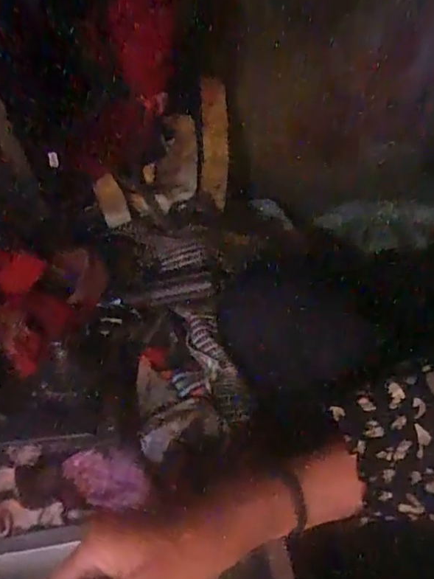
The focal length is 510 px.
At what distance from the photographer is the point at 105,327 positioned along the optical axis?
1.418 ft

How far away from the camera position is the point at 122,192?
496 mm

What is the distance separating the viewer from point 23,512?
0.342 metres

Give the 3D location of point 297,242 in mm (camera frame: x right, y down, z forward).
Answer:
(117, -69, 741)

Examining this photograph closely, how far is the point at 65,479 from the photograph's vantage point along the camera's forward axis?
1.172 ft

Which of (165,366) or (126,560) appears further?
(165,366)

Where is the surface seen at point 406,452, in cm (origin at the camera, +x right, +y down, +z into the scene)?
(11.5, 9.9, 30.4)

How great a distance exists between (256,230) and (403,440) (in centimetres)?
48.0

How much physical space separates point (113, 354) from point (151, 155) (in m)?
0.219

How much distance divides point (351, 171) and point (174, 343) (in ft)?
1.104

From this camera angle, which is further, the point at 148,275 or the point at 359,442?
the point at 148,275

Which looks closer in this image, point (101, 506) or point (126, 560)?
point (126, 560)

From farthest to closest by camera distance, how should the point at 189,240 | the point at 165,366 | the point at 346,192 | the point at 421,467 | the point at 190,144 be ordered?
the point at 346,192 > the point at 190,144 > the point at 189,240 > the point at 165,366 > the point at 421,467

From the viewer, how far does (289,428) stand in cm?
35.5

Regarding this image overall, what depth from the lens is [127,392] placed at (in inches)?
16.32

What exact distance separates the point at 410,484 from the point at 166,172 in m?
0.365

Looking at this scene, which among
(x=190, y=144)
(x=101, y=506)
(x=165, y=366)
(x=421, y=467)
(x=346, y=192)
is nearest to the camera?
(x=421, y=467)

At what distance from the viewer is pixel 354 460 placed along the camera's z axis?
0.980ft

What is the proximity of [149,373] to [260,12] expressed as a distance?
10.66 inches

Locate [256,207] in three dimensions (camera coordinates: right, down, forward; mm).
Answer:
(56, -116, 724)

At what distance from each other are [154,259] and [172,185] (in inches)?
4.12

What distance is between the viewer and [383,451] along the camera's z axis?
303 mm

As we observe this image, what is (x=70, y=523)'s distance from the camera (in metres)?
0.339
